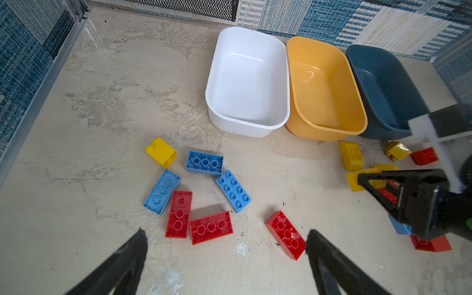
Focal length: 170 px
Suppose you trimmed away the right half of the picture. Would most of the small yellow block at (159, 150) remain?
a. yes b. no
a. yes
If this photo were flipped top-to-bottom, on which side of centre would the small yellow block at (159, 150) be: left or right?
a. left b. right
a. left
